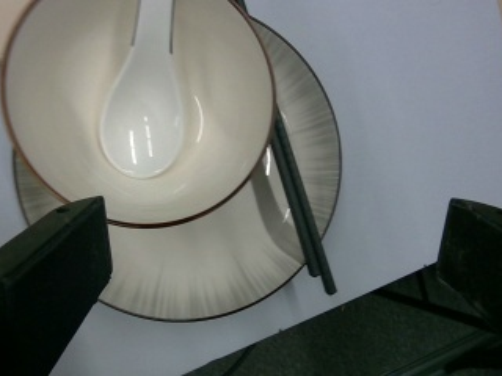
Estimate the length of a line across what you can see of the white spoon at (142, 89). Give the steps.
True span ~ 3.3 cm
Endpoints: (112, 89), (178, 89)
Span in the image = 178 - 112 = 66 px
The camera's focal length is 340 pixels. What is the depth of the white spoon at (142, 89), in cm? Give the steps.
Distance = focal length * true span / span in the image = 340 * 3.3 / 66 = 17.0 cm
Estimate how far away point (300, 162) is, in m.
0.216
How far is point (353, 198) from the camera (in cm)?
24.4
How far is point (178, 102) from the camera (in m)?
0.181
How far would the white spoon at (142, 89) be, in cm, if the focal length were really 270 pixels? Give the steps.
Distance = focal length * true span / span in the image = 270 * 3.3 / 66 = 13.5 cm
